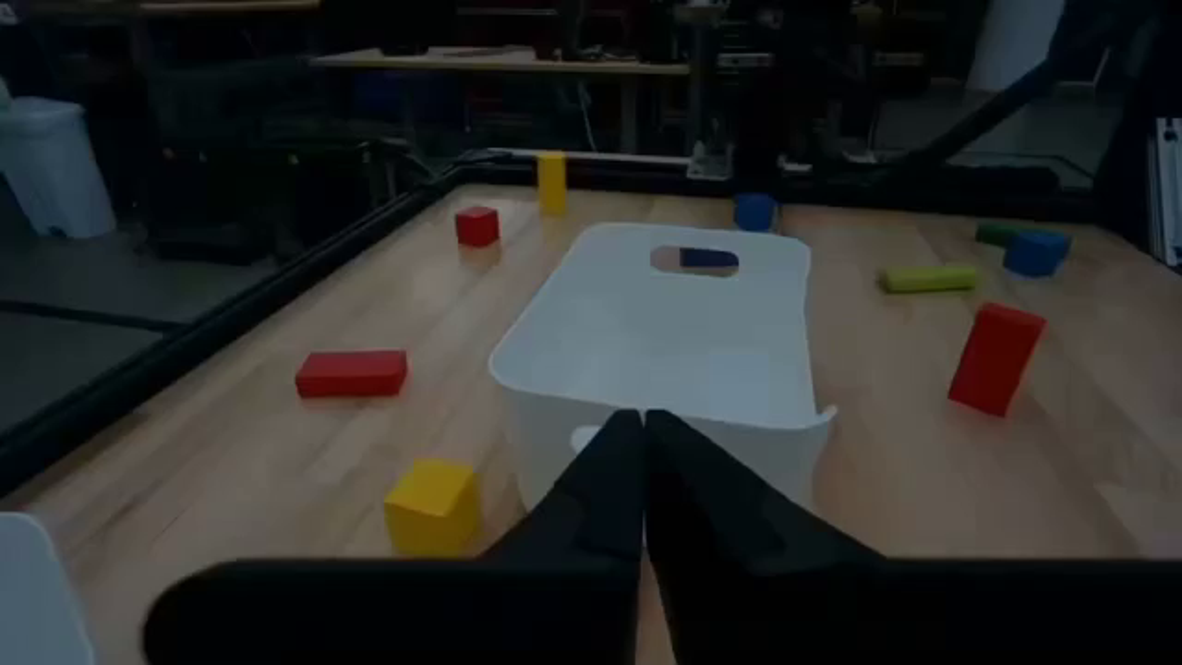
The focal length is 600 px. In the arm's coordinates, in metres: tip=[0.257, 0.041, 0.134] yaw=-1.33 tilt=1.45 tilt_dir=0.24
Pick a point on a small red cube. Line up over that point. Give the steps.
Small red cube: pixel (346, 372)
Where the gripper would land: below the image
Error right in the image ≈ -0.162 m
Error up in the image ≈ 0.225 m
Image right, in the arm's axes = (cos(yaw), sin(yaw)) = (cos(-1.33), sin(-1.33)) = (0.238, -0.971)
Image up, in the arm's axes = (-sin(yaw), cos(yaw)) = (0.971, 0.238)
Move = error right × image right + error up × image up = -0.162 × (0.238, -0.971) + 0.225 × (0.971, 0.238) = (0.180, 0.211) m
Target = tip + move = (0.257, 0.041) + (0.180, 0.211) = (0.437, 0.252) m
Length of the move = √(0.180² + 0.211²) = 0.277 m
Lined up before moving (within 0.02 m)? 0.277 ≥ 0.02, so no
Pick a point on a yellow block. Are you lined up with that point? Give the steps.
Yellow block: pixel (433, 501)
Where the gripper would land: below the image
Error right in the image ≈ -0.078 m
Error up in the image ≈ 0.103 m
Image right, in the arm's axes = (cos(yaw), sin(yaw)) = (cos(-1.33), sin(-1.33)) = (0.238, -0.971)
Image up, in the arm's axes = (-sin(yaw), cos(yaw)) = (0.971, 0.238)
Move = error right × image right + error up × image up = -0.078 × (0.238, -0.971) + 0.103 × (0.971, 0.238) = (0.081, 0.100) m
Target = tip + move = (0.257, 0.041) + (0.081, 0.100) = (0.338, 0.141) m
Length of the move = √(0.081² + 0.100²) = 0.129 m
Lined up (within 0.02 m)? 0.129 ≥ 0.02, so no
